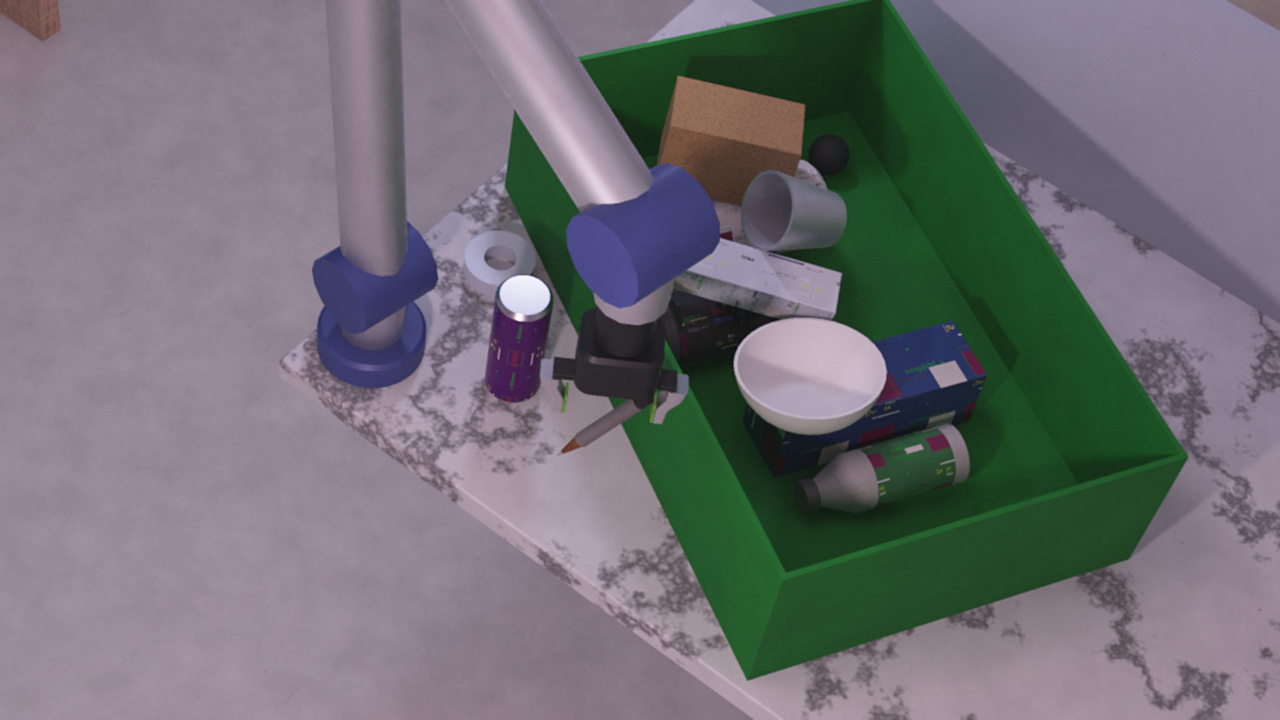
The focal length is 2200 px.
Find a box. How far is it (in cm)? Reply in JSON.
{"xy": [763, 283], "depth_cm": 202.8}
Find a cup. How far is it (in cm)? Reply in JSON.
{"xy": [790, 214], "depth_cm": 209.3}
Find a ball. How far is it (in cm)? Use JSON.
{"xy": [829, 154], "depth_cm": 227.3}
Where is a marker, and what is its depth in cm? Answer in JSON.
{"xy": [606, 424], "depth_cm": 181.7}
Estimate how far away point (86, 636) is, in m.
2.61
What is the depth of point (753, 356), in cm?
202.1
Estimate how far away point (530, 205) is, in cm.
217.7
